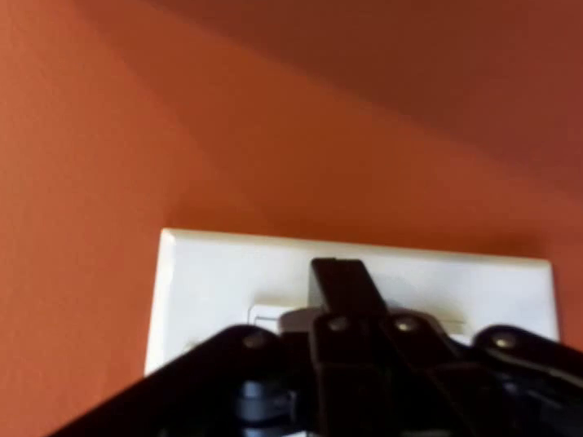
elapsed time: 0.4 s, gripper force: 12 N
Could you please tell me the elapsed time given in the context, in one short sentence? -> The elapsed time is 0.4 s.
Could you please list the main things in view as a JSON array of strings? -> ["orange wall", "white wall plate", "dark gripper"]
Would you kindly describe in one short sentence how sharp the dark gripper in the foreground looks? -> The dark gripper in the foreground looks blurry and out of focus.
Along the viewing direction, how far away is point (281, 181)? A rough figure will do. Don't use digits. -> twenty centimetres
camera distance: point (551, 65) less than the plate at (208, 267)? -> no
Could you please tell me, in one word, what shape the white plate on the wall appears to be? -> Rectangular
